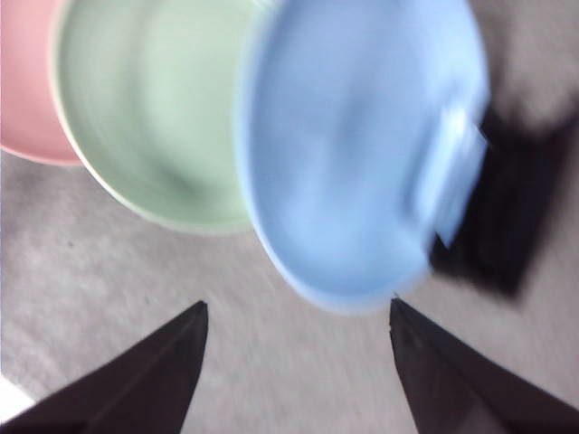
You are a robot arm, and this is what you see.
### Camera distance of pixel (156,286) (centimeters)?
37.4 centimetres

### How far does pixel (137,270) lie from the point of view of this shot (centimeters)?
38.3 centimetres

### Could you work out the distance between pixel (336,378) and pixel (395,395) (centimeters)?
4.5 centimetres

